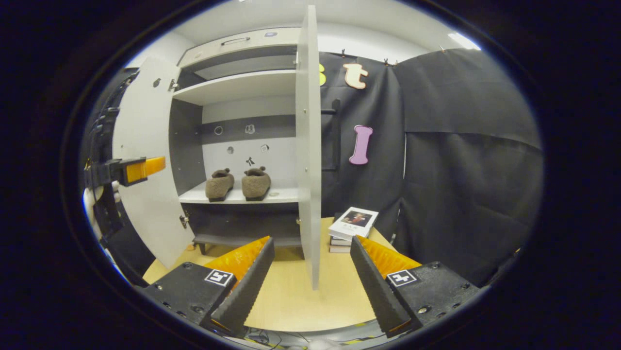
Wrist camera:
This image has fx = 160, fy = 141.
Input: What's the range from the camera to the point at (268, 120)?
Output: 66.0 centimetres
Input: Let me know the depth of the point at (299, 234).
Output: 55.2 centimetres
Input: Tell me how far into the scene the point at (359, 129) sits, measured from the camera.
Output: 94.2 centimetres
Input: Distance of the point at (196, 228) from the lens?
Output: 48.7 centimetres
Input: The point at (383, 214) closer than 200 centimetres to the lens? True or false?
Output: true
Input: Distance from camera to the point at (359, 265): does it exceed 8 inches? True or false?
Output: false
